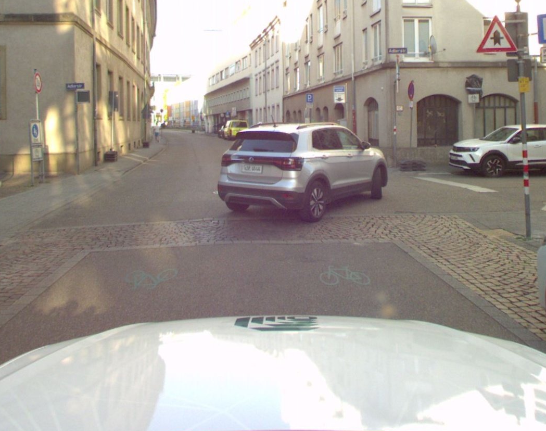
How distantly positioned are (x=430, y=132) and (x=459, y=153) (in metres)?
6.98

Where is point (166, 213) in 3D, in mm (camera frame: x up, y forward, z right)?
(68, 9170, -1908)

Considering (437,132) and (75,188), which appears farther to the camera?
(437,132)

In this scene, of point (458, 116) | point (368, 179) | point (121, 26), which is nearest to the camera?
point (368, 179)

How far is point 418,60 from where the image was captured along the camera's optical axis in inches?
684

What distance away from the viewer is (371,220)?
8251mm

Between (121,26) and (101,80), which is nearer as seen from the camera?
(101,80)

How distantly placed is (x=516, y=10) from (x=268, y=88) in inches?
1160

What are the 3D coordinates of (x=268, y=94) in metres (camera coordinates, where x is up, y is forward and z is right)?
(10.82, 44.79, -0.40)

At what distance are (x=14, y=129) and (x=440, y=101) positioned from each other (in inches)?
669

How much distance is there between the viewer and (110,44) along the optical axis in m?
22.0

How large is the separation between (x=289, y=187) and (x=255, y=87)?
1794 inches

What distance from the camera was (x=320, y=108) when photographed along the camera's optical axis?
89.7 ft

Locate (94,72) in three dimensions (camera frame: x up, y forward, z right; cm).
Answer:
(537, 1857, -684)

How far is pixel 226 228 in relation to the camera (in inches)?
315

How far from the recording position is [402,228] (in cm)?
785

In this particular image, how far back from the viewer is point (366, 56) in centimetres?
1977

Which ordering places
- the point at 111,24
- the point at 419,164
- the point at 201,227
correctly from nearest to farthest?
1. the point at 201,227
2. the point at 419,164
3. the point at 111,24

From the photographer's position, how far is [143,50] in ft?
120

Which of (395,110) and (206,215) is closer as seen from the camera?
(206,215)

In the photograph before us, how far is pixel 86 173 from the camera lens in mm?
17053

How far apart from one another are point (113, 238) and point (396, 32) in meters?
13.5

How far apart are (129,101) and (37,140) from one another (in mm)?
15523
